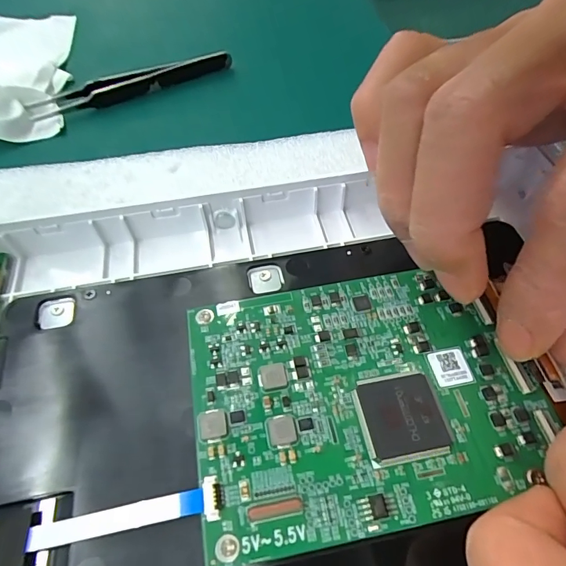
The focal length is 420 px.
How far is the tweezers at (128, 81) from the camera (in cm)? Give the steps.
Opposite edges: (28, 114), (230, 57)
Real size across the view ~ 12.0 cm
Apparent size = sqrt((230 - 28)**2 + (114 - 57)**2) = 210 px
Depth = focal length * real size / apparent size = 420 * 12.0 / 210 = 24.0 cm
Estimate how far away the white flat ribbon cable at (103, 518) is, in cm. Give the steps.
Opposite edges: (26, 542), (203, 499)
Real size across the view ~ 4.4 cm
Apparent size = sqrt((203 - 26)**2 + (542 - 499)**2) = 182 px
Depth = focal length * real size / apparent size = 420 * 4.4 / 182 = 10.2 cm
